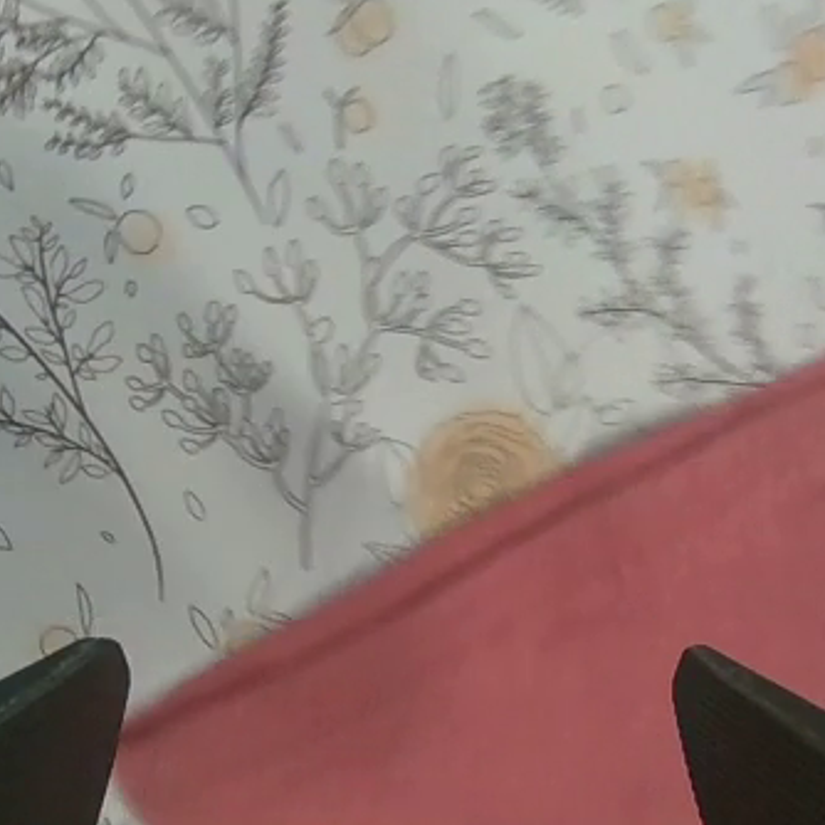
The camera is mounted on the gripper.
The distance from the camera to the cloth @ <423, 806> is 23.8cm.
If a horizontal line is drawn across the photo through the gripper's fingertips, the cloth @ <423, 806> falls below it.
